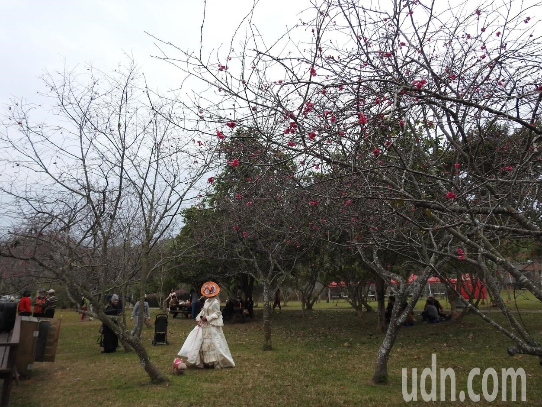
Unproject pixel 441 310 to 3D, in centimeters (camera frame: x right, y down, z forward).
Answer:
(688, 429, 1725)

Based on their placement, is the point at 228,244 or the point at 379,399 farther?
the point at 228,244

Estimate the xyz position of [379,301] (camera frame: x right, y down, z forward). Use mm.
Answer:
(3525, 3167, 13904)

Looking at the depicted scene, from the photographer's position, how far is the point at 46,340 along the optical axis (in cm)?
764

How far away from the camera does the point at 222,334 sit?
8.90 meters

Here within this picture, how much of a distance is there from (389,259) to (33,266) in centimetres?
945

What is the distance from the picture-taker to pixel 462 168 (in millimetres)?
6008

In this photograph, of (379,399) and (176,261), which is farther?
(176,261)

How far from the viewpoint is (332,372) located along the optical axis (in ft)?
25.4

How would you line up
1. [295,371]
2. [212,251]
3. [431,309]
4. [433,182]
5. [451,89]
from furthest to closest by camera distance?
1. [431,309]
2. [212,251]
3. [295,371]
4. [433,182]
5. [451,89]

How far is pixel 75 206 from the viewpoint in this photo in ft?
23.8

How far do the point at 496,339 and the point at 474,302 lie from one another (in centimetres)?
576

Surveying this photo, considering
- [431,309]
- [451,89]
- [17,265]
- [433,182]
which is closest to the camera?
[451,89]

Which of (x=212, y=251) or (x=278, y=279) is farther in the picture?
(x=278, y=279)

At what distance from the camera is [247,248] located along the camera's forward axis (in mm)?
12335

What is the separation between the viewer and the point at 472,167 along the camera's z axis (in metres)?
4.87

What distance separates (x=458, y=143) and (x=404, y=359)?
5.55m

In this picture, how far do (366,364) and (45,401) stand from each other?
220 inches

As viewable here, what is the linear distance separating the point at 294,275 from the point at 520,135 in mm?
13461

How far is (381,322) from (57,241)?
10607 mm

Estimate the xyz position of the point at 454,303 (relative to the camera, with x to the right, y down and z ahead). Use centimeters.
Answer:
(671, 367, 1568)

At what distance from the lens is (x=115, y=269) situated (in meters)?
8.46

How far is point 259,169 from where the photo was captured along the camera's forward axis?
539cm
